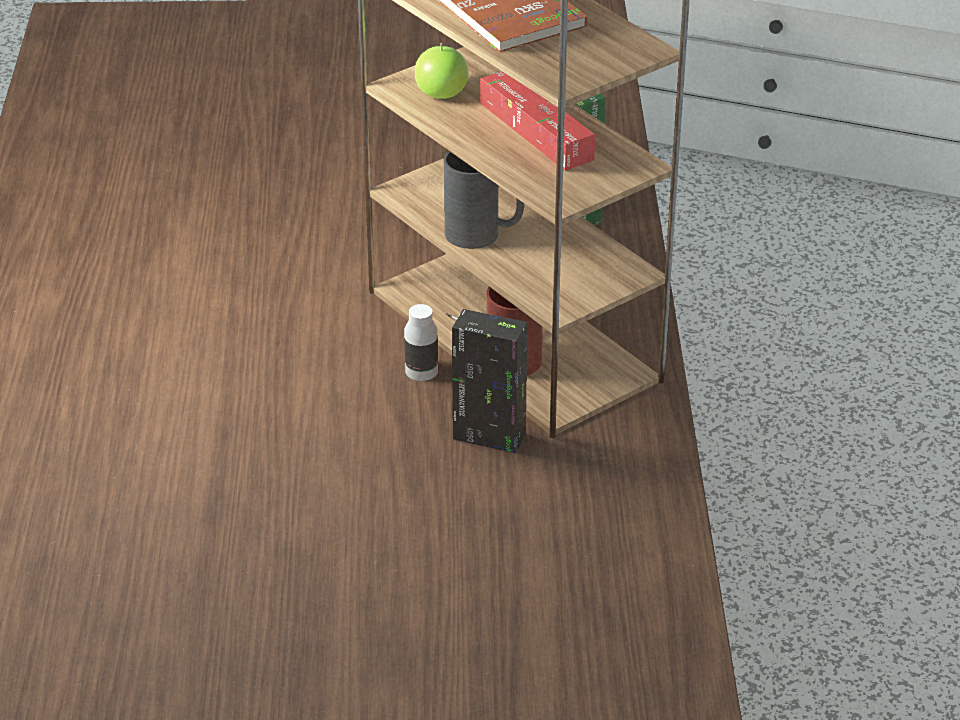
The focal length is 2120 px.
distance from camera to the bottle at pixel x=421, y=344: 2.72 metres
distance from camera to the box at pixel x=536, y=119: 2.57 metres
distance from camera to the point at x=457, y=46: 3.45 metres
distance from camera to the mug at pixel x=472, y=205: 2.66 metres
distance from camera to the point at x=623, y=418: 2.69 metres
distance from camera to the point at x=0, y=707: 2.30 metres
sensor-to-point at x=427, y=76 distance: 2.64 metres
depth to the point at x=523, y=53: 2.45 metres
